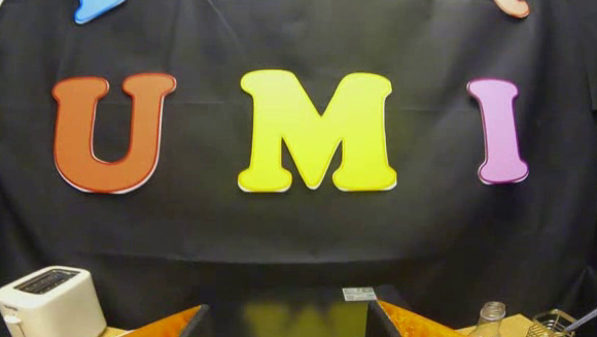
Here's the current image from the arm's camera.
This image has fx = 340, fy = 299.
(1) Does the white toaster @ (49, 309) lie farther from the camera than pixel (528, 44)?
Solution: No
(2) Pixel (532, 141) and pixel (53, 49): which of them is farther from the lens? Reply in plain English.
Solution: My answer is pixel (532, 141).
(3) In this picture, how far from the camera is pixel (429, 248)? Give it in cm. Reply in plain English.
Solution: Estimated at 67.6 cm.
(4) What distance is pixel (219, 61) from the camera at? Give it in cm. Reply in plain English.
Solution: Somewhere near 68.1 cm.
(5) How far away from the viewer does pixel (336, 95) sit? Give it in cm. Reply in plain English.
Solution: Approximately 69.9 cm.
